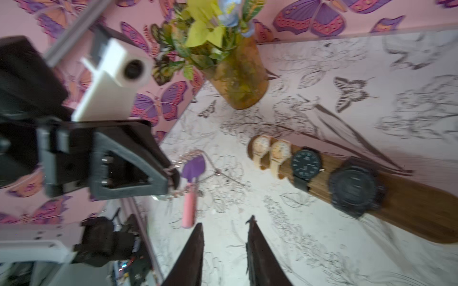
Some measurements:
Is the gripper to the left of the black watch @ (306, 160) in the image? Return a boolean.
True

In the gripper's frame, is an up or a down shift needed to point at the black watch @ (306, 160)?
Down

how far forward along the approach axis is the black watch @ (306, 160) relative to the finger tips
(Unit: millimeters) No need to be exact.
138 mm

